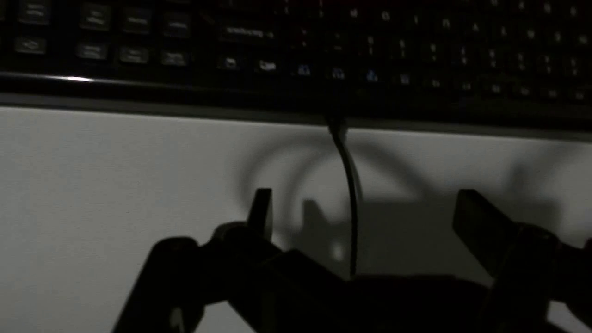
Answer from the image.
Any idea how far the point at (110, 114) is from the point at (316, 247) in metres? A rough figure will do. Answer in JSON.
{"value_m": 0.15}
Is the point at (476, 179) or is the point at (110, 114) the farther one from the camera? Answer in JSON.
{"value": "point at (476, 179)"}
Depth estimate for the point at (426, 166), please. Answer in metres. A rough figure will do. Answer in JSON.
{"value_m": 0.23}
